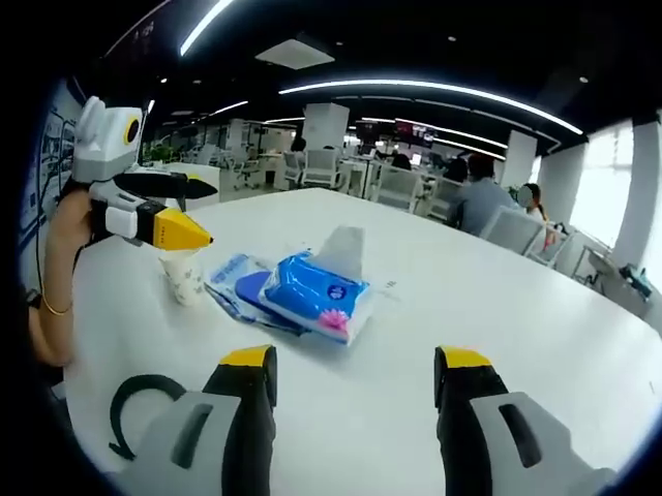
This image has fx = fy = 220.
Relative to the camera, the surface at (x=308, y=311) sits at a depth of twenty-three centimetres.
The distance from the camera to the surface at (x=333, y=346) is twenty-six centimetres.
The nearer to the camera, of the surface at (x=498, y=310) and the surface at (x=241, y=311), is the surface at (x=241, y=311).
